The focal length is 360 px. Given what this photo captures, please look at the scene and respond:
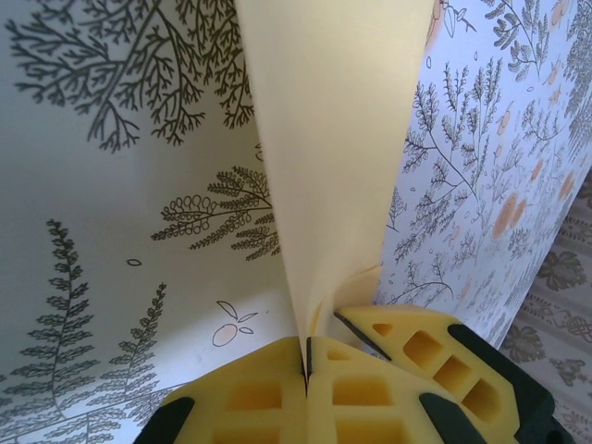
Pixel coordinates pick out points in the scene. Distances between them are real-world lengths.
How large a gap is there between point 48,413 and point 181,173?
60 millimetres

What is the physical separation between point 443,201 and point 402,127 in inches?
2.78

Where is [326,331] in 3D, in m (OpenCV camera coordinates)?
(0.010, 0.040, 0.134)

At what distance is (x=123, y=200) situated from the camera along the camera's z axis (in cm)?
7.1

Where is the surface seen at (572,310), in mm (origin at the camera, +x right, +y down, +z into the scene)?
(430, 138, 561)

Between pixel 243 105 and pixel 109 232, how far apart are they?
3.9 cm

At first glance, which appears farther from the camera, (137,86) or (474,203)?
(474,203)

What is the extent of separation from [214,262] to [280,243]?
0.022 m

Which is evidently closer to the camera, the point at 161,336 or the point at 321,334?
the point at 161,336

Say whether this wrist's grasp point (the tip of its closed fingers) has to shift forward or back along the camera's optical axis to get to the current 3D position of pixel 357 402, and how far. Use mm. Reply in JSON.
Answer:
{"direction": "back", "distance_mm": 21}

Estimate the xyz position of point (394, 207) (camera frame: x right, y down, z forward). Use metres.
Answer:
(0.040, -0.006, 0.150)

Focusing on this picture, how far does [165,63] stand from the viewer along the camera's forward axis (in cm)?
6.6

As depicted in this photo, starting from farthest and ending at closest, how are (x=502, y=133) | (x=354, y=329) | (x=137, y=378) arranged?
(x=502, y=133), (x=354, y=329), (x=137, y=378)

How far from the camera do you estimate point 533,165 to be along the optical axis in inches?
11.22

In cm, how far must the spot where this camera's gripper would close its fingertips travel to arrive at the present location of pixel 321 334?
3.7

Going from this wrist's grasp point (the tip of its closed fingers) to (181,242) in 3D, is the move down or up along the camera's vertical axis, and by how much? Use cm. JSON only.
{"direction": "up", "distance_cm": 3.0}

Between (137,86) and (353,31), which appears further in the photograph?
(353,31)

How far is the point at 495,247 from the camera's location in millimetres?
299

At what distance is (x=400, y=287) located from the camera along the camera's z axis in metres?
0.187

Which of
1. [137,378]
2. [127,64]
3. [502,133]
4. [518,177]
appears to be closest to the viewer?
[127,64]

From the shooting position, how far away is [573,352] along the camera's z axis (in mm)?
555

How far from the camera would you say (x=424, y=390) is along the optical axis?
6.4 centimetres

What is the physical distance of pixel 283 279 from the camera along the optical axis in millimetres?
116

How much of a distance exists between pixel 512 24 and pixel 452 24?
0.057 m

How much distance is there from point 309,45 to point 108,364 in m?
0.089

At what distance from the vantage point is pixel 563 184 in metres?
0.416

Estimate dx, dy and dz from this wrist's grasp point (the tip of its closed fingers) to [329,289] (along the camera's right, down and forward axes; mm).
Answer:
(9, -10, 36)
